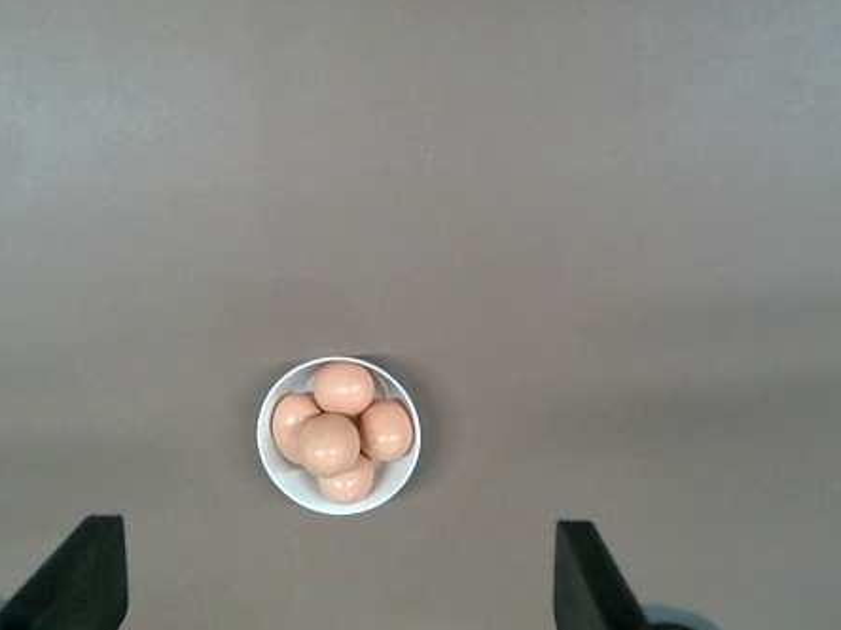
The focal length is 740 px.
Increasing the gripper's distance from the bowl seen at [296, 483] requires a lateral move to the right.
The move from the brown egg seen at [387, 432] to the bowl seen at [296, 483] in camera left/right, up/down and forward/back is 6.7 centimetres left, 4.3 centimetres down and 2.0 centimetres forward.
